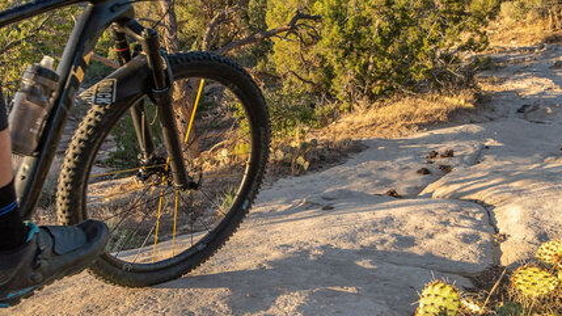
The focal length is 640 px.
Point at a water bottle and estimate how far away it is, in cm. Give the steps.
Location: (32, 106)
Opposite edges: (17, 152), (46, 57)
Span in pixels = √((46 − 17)² + (152 − 57)²) = 99 px
Real span ≈ 21.4 cm
Depth = focal length × real span / span in pixels = 640 × 21.4 / 99 = 138.3 cm
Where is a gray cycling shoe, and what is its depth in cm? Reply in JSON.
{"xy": [39, 261], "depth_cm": 122.6}
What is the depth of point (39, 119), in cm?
137.4
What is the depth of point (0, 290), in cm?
118.8
